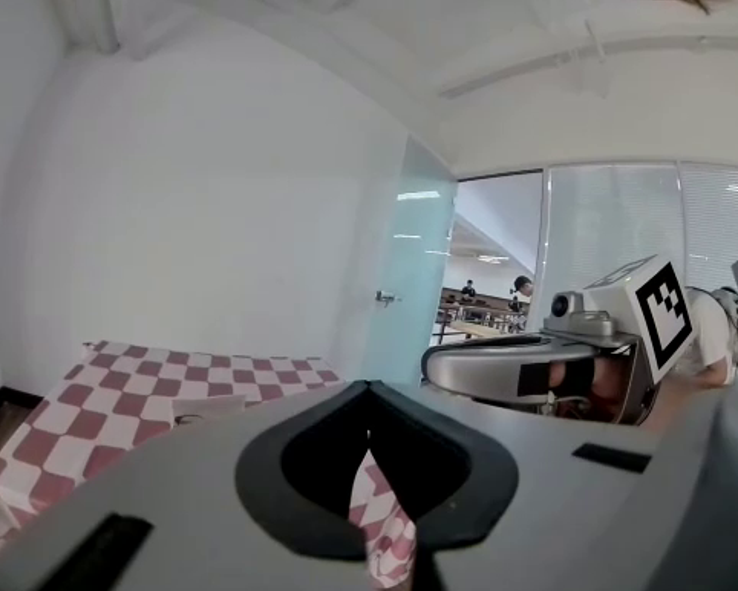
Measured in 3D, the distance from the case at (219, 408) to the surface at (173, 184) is 115 centimetres.
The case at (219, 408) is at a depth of 42 centimetres.
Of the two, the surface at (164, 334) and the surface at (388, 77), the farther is the surface at (388, 77).
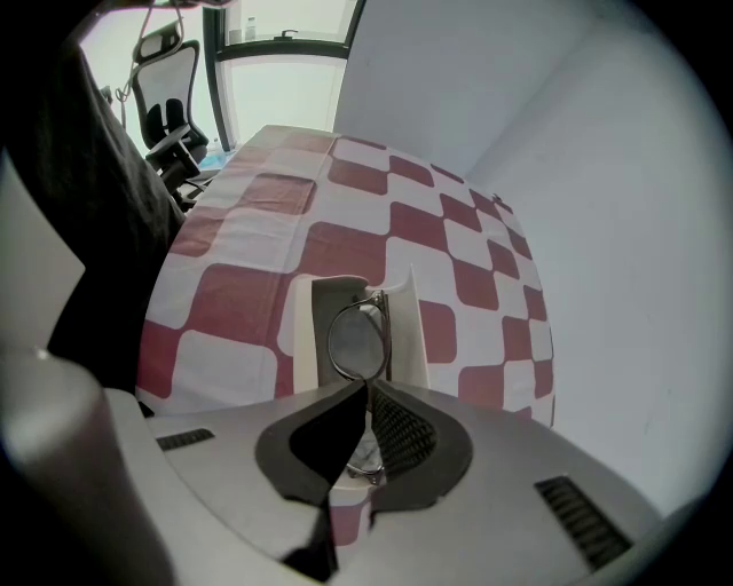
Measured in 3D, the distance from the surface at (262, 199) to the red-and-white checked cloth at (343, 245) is 11 centimetres.
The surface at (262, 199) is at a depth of 17 centimetres.
